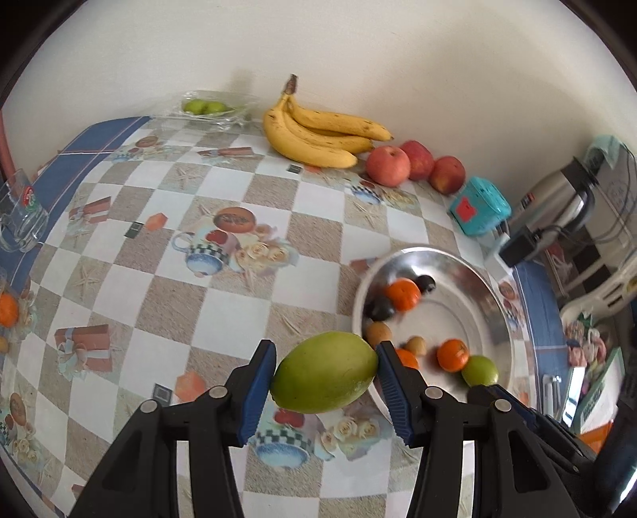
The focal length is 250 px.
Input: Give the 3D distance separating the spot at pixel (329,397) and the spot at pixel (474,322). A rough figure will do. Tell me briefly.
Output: Approximately 11 in.
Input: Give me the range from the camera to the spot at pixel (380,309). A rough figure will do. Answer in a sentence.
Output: The spot at pixel (380,309) sits about 9 in away.
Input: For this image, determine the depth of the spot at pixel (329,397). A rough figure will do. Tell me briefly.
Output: Looks like 4 in.
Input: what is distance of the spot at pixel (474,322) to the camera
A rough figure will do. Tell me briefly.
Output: Roughly 11 in from the viewpoint.
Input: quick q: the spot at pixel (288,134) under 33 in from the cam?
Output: Yes
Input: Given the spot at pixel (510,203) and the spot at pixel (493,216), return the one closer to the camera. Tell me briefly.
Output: Closer: the spot at pixel (493,216)
